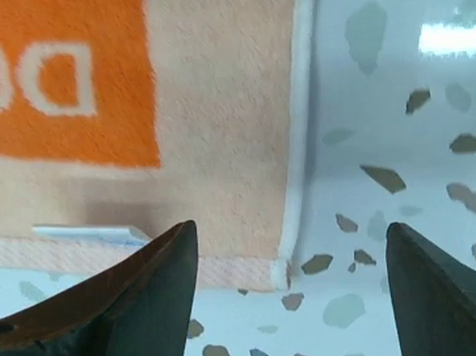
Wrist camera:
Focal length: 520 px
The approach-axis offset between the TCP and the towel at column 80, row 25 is 6 centimetres.
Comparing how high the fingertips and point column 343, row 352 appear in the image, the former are higher.
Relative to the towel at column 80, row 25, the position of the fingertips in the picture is lower.
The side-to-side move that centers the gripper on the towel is 7 centimetres to the left.
